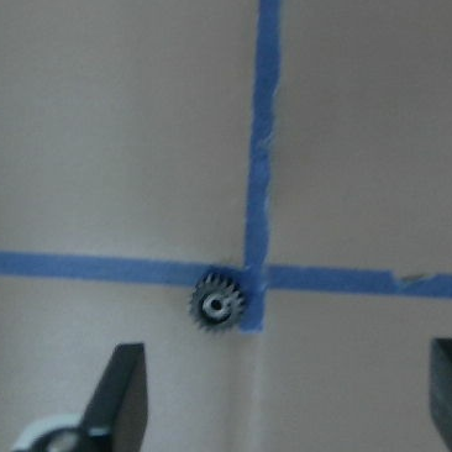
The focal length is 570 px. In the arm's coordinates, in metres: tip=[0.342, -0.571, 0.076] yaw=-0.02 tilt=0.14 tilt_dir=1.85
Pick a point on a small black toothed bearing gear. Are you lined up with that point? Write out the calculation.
Small black toothed bearing gear: at (217, 304)
Spot straight below the gripper: (281, 299)
Gap right in the image ≈ -0.026 m
Gap up in the image ≈ -0.002 m
Image right, in the arm's axes = (cos(yaw), sin(yaw)) = (cos(-0.02), sin(-0.02)) = (1.000, -0.020)
Image up, in the arm's axes = (-sin(yaw), cos(yaw)) = (0.020, 1.000)
Move = gap right × image right + gap up × image up = -0.026 × (1.000, -0.020) + (-0.002) × (0.020, 1.000) = (-0.026, -0.001) m
New position = tip + move = (0.342, -0.571) + (-0.026, -0.001) = (0.316, -0.572) m
Distance to move = √((-0.026)² + (-0.001)²) = 0.026 m
Lined up (within 0.02 m)? 0.026 ≥ 0.02, so no
